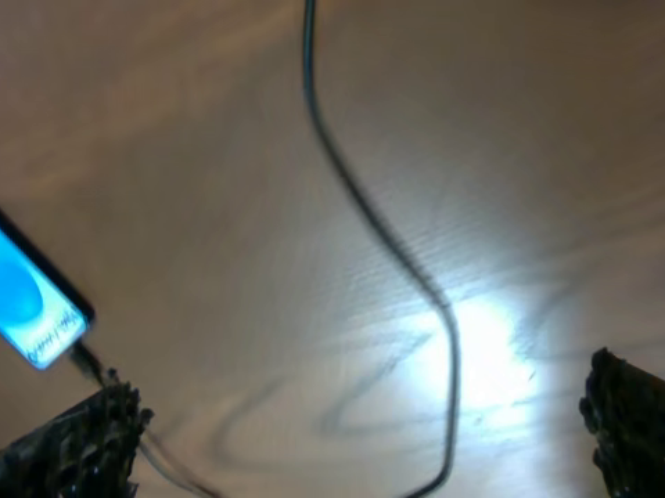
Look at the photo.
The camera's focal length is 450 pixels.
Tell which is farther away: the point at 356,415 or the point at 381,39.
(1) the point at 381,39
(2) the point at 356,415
2
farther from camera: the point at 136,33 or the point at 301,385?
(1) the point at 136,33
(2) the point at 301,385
2
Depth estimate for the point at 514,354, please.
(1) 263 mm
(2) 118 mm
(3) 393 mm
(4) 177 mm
1
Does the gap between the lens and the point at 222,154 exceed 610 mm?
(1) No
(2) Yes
1
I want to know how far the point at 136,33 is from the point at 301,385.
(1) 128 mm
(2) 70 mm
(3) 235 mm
3
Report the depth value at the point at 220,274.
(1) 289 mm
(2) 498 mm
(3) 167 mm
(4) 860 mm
1
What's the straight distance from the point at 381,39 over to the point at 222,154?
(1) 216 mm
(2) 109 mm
2
